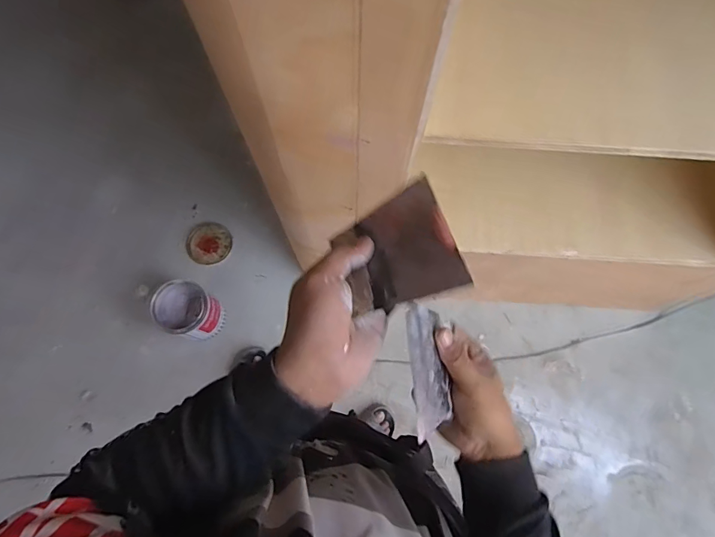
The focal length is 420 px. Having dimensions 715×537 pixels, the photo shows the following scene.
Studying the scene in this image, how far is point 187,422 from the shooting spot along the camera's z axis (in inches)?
12.83

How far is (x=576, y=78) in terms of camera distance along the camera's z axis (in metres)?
0.638

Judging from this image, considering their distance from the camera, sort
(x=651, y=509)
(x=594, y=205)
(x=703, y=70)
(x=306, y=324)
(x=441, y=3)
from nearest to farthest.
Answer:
1. (x=306, y=324)
2. (x=441, y=3)
3. (x=703, y=70)
4. (x=594, y=205)
5. (x=651, y=509)

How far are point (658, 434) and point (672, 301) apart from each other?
410 mm

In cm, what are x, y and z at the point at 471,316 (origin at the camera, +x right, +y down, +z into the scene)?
(35.5, 14.9, 130.5)

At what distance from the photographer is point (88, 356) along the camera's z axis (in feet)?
4.442

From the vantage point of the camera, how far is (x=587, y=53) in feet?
2.079

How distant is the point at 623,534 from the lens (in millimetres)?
1195

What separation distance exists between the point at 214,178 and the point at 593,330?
138.5 centimetres

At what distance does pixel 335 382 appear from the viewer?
30.6 cm

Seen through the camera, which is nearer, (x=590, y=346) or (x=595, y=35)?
(x=595, y=35)

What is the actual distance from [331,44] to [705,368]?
5.262 ft

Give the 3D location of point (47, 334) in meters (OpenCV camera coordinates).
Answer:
(-0.984, 0.211, 1.328)

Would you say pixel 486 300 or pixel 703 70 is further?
pixel 486 300

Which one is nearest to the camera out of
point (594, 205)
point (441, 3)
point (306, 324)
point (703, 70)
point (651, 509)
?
point (306, 324)

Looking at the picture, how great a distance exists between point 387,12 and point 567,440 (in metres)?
1.325

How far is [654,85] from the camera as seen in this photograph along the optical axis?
1.969 ft

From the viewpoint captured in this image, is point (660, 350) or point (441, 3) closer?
point (441, 3)

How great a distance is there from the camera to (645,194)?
0.900 metres

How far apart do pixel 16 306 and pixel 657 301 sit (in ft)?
6.622

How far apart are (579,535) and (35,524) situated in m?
1.368

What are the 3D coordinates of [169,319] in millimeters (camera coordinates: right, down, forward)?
(-555, 152, 1235)

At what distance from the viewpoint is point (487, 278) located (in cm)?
125.5
